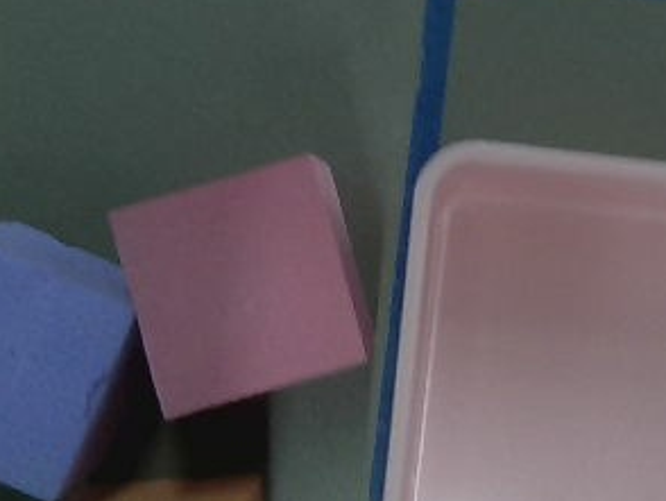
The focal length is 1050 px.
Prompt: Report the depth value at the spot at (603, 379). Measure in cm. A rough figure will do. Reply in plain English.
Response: In camera coordinates, the spot at (603, 379) has a depth of 35 cm.

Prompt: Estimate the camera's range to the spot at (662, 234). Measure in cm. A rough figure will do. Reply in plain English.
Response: By my estimate, the spot at (662, 234) is 35 cm from the camera.

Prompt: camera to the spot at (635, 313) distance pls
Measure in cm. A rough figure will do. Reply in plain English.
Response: The spot at (635, 313) has a depth from the camera of 35 cm.

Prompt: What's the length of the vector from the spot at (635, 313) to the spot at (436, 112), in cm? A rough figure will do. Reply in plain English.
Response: As the crow flies, the spot at (635, 313) to the spot at (436, 112) is 10 cm.

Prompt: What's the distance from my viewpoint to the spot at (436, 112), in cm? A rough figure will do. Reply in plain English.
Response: The spot at (436, 112) has a depth from the camera of 35 cm.

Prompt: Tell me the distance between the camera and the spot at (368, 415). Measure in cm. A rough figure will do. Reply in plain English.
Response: Along the camera's viewing axis, the spot at (368, 415) is 36 cm out.

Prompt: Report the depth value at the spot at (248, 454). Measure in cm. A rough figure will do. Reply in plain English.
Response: The spot at (248, 454) lies at roughly 36 cm from the camera.

